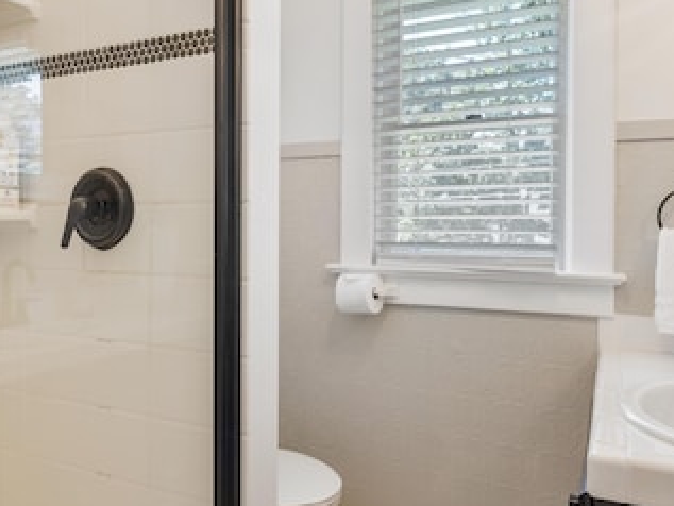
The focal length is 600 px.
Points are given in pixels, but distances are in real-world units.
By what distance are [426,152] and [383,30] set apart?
438 millimetres

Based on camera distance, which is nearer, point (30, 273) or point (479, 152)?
point (30, 273)

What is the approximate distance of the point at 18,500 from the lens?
1445mm

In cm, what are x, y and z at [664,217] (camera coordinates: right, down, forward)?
(92, -10, 164)

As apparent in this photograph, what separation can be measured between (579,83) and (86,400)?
1.55m

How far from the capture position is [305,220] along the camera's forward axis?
2.17m

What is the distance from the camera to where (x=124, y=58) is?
1.24 m

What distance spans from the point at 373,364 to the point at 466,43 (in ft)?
3.64

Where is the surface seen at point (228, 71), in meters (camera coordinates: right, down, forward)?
(-0.20, -0.34, 1.10)

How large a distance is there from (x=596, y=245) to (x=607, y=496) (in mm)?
979

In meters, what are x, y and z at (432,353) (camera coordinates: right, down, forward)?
(0.32, 0.33, 1.96)

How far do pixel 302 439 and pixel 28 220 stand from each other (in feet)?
4.24

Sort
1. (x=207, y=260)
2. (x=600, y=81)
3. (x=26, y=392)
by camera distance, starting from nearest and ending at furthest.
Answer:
(x=207, y=260), (x=26, y=392), (x=600, y=81)

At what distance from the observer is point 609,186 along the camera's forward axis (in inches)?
66.6

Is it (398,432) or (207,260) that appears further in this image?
(398,432)

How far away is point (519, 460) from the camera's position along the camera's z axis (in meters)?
1.85

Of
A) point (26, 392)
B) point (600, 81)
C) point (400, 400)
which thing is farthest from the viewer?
point (400, 400)

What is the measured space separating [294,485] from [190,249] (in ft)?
2.78

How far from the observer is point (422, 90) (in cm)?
194

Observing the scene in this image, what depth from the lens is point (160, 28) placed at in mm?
1193

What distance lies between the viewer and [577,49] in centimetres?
171

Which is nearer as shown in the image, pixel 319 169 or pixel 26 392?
pixel 26 392

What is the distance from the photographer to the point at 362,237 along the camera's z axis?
205 centimetres
